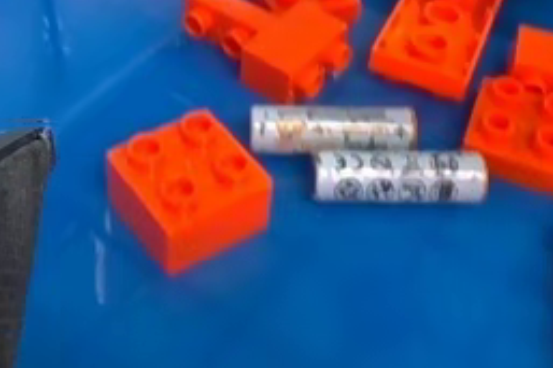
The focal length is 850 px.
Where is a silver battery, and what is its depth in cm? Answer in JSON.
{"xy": [392, 175], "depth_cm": 22.4}
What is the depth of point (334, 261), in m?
0.22
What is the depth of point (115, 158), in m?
0.21
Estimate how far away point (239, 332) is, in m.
0.20
